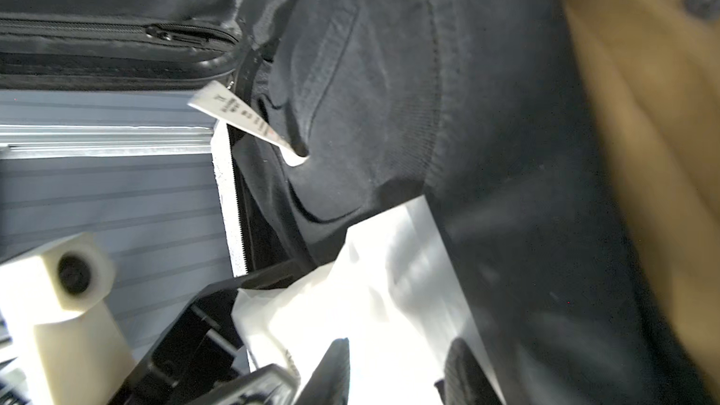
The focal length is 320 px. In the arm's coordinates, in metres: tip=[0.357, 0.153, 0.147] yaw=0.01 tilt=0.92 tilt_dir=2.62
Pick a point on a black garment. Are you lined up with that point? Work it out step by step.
Black garment: pixel (425, 94)
Spot straight below the gripper: (435, 334)
Error right in the picture ~ 0.010 m, after correcting for the viewing angle (in raw pixels, the point is left of the landing spot)
Error up in the picture ~ 0.071 m
Picture right, in the arm's axes = (cos(yaw), sin(yaw)) = (cos(0.01), sin(0.01)) = (1.000, 0.010)
Picture up, in the arm's axes = (-sin(yaw), cos(yaw)) = (-0.010, 1.000)
Move = error right * picture right + error up * picture up = 0.010 * (1.000, 0.010) + 0.071 * (-0.010, 1.000) = (0.009, 0.071) m
Target = tip + move = (0.357, 0.153) + (0.009, 0.071) = (0.366, 0.224) m
Length of the move = sqrt(0.009**2 + 0.071**2) = 0.072 m
Lined up (within 0.02 m)? 0.072 >= 0.02, so no
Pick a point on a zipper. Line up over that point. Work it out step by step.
Zipper: pixel (173, 35)
Spot straight below the gripper: (435, 334)
Error right in the picture ~ -0.242 m
Error up in the picture ~ 0.146 m
Picture right, in the arm's axes = (cos(yaw), sin(yaw)) = (cos(0.01), sin(0.01)) = (1.000, 0.010)
Picture up, in the arm's axes = (-sin(yaw), cos(yaw)) = (-0.010, 1.000)
Move = error right * picture right + error up * picture up = -0.242 * (1.000, 0.010) + 0.146 * (-0.010, 1.000) = (-0.243, 0.144) m
Target = tip + move = (0.357, 0.153) + (-0.243, 0.144) = (0.114, 0.297) m
Length of the move = sqrt((-0.243)**2 + 0.144**2) = 0.282 m
Lined up before moving (within 0.02 m)? 0.282 >= 0.02, so no
